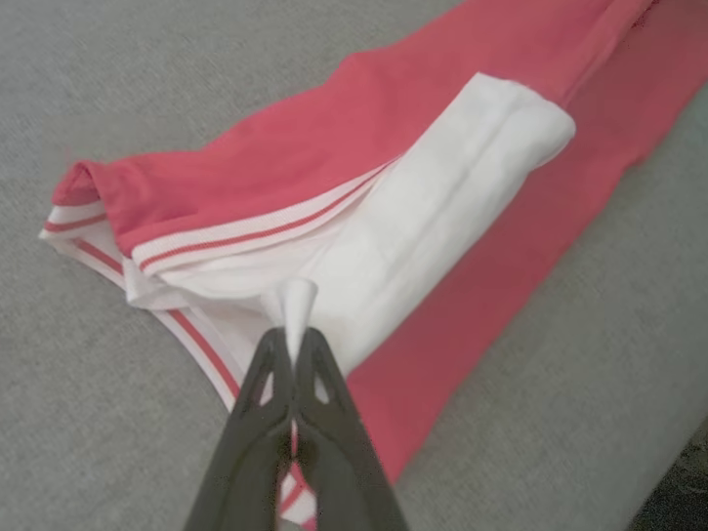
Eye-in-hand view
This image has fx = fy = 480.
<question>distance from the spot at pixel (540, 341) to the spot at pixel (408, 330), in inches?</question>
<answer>2.7 inches</answer>
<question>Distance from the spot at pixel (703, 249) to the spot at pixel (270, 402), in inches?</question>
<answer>11.4 inches</answer>
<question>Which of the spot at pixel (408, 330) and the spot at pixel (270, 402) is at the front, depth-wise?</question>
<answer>the spot at pixel (270, 402)</answer>
